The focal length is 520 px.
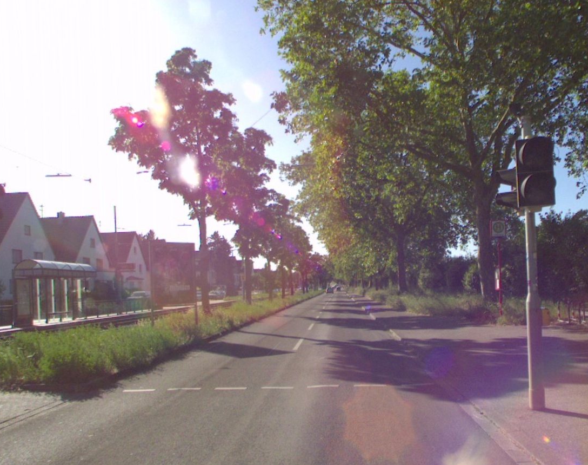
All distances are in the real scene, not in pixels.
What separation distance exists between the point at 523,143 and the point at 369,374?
4.52 meters

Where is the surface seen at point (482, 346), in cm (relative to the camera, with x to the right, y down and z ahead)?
(414, 244, 1096)

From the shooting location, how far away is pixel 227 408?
6.50 meters

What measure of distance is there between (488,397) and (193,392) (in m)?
4.13

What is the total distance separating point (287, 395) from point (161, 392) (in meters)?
1.96

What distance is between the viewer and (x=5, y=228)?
50372mm

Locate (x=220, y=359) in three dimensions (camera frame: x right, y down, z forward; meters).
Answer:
(-1.55, 2.71, 11.21)

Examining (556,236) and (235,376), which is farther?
(556,236)

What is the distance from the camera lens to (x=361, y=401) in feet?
21.6

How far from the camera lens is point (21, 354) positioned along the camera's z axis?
29.8ft

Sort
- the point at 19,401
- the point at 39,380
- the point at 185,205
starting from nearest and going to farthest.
the point at 19,401 → the point at 39,380 → the point at 185,205

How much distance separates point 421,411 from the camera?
6.03m

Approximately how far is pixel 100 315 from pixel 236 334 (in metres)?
17.4

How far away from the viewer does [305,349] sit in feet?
40.8

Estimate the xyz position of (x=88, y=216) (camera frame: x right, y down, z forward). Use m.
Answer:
(-24.94, -1.66, 67.02)

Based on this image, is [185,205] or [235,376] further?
[185,205]

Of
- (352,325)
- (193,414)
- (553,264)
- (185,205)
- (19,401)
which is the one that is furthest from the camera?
(553,264)

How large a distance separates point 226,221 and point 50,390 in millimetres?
13189

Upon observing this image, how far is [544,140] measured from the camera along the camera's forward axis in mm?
5545

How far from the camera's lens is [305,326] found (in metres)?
20.6

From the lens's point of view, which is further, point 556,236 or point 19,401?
point 556,236

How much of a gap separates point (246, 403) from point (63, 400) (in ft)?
8.81

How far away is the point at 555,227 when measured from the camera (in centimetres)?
2551
